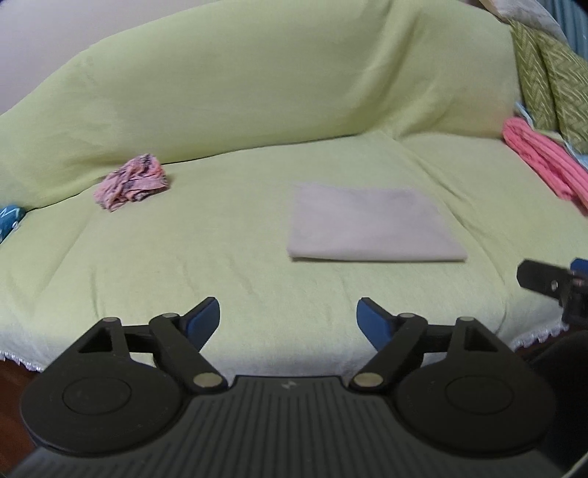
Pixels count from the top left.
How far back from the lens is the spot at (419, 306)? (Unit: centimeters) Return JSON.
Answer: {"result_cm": 32.8}
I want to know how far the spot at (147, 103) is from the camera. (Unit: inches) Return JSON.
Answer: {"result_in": 25.5}
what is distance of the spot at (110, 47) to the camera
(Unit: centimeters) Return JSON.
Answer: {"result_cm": 53.9}
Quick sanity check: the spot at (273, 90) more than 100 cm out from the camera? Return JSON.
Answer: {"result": false}
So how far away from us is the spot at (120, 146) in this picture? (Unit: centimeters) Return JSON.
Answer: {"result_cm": 72.0}
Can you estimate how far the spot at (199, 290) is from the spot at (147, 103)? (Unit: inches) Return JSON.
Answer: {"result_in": 23.6}
